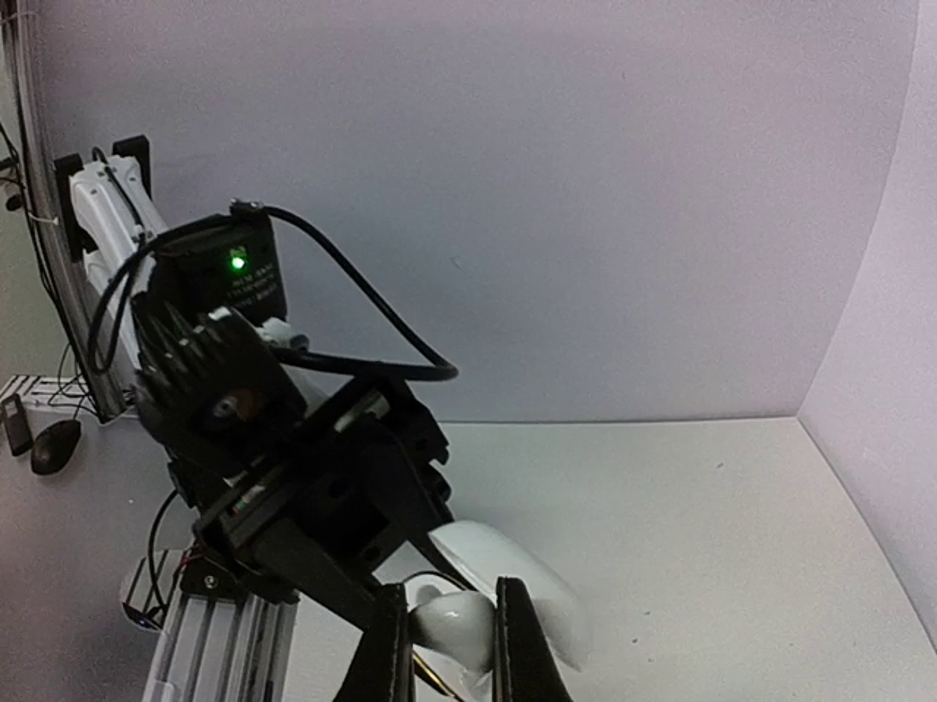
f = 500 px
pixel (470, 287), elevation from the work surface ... 7.7 in
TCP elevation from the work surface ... 13.7 in
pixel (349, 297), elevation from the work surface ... 7.0 in
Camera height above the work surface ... 17.5 in
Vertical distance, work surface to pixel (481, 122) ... 14.9 in
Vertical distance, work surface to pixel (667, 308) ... 7.0 in
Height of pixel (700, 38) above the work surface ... 19.6 in
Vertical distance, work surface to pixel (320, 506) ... 11.9 in
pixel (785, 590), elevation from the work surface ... 0.0 in
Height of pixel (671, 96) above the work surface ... 16.9 in
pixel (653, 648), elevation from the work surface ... 0.0 in
